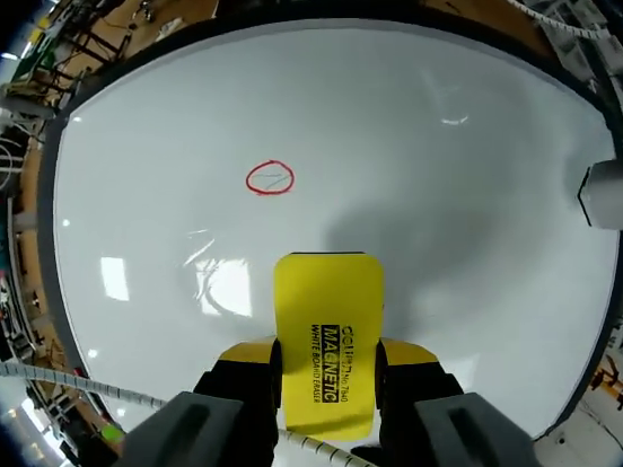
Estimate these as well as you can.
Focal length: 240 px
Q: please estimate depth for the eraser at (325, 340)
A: 3.7 inches.
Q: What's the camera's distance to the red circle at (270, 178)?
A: 6.5 inches.
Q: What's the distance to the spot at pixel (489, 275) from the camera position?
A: 6.0 inches.
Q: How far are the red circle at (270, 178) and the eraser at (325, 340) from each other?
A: 4.5 inches.
